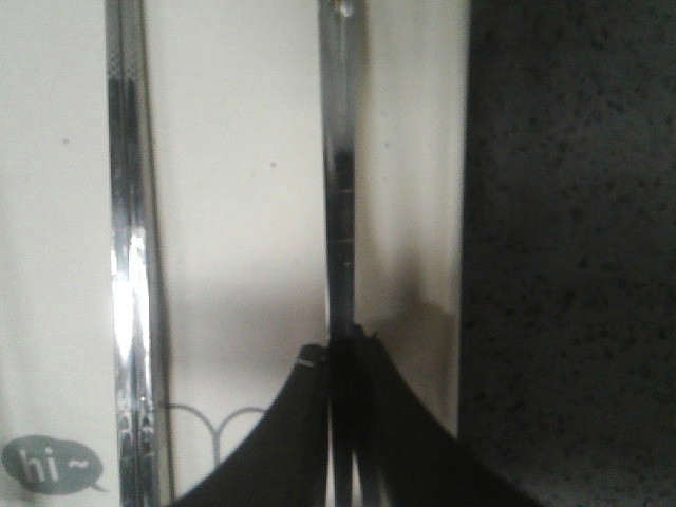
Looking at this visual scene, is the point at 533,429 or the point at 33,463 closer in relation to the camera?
the point at 533,429

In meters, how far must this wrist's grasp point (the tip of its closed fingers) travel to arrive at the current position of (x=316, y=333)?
0.020

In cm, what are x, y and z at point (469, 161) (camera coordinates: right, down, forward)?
(3.2, -1.9, 12.2)

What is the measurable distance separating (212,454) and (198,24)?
11.1cm

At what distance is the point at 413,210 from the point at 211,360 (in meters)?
0.066

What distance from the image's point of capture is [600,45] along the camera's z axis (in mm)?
115

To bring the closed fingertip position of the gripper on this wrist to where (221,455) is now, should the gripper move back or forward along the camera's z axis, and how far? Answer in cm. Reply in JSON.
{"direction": "forward", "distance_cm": 2.5}

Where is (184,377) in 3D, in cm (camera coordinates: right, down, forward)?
(-4.0, 3.7, 14.0)

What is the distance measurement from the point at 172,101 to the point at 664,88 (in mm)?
114

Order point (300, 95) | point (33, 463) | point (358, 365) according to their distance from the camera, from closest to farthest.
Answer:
point (358, 365)
point (300, 95)
point (33, 463)

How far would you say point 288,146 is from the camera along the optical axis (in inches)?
5.02

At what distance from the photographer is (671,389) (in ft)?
0.398

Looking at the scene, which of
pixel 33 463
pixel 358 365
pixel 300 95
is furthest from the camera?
pixel 33 463

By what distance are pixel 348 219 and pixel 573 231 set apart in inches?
2.05

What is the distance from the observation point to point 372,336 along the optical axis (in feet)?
0.430

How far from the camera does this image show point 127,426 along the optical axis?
0.144m

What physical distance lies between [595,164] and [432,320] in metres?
0.052

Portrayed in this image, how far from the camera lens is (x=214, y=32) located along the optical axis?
0.127 meters

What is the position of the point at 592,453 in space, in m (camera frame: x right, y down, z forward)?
(0.062, 0.051, 0.126)

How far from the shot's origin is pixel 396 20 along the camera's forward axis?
12.0cm

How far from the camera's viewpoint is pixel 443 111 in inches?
4.69

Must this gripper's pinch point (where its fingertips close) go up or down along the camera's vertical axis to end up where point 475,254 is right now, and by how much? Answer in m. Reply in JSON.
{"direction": "up", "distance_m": 0.029}

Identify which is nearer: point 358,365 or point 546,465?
point 358,365

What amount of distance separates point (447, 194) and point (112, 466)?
0.118 meters

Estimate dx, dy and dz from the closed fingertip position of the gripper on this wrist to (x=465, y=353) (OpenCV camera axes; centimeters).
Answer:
(2.9, -0.4, 1.2)

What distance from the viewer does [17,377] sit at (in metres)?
0.148
